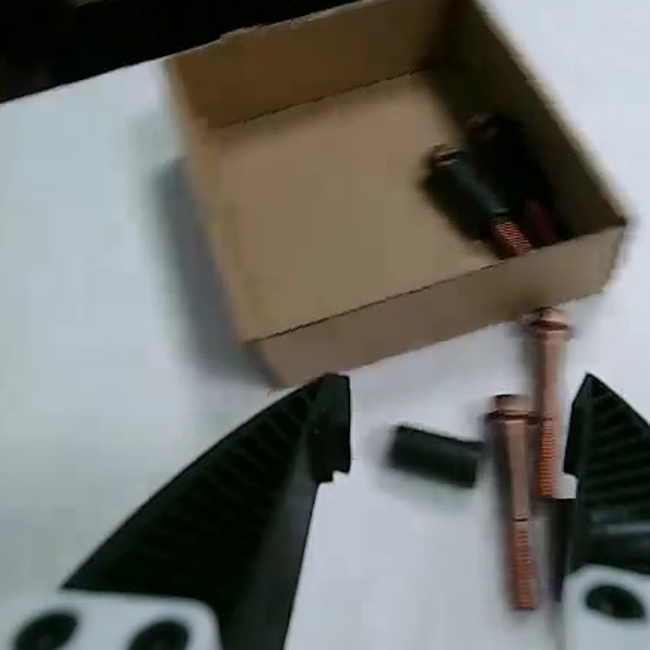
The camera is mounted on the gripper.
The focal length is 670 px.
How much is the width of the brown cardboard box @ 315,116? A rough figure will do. About 147 millimetres
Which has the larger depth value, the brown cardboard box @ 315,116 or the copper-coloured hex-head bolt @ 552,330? The brown cardboard box
